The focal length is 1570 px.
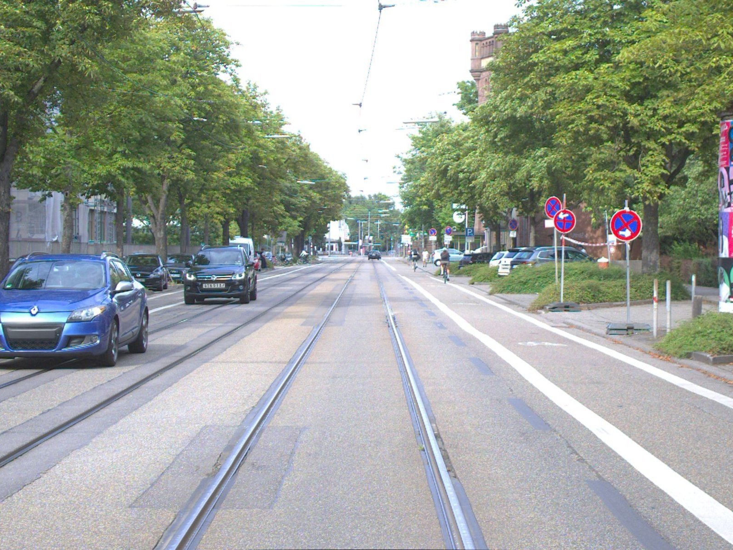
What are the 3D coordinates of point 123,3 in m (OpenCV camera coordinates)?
(-5.27, -5.85, 34.04)

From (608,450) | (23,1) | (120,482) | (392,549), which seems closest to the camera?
(392,549)

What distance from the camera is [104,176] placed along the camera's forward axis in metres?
54.1

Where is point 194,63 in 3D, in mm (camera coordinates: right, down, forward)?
(-6222, -7582, 56621)

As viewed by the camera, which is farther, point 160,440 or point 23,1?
point 23,1

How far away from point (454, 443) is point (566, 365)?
349 inches

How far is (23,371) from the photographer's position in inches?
772

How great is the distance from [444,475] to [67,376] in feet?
28.7

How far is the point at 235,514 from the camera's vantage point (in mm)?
9069

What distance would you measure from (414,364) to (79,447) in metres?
9.44

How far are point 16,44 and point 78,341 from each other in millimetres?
13238

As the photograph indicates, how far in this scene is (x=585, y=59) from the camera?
42727 millimetres

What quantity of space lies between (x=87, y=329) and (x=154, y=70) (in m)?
28.6

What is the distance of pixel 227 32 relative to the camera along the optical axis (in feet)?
215

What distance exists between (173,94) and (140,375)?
38.5 metres

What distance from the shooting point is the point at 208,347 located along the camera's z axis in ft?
79.9

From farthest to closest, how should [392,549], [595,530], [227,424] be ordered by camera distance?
1. [227,424]
2. [595,530]
3. [392,549]

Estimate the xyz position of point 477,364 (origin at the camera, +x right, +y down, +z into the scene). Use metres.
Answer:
(1.49, 1.18, 21.02)

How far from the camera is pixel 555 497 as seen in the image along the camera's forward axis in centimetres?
974

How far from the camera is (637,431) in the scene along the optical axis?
1350 centimetres

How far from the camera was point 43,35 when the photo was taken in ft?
112

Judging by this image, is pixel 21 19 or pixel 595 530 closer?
pixel 595 530

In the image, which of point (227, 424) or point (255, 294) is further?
point (255, 294)
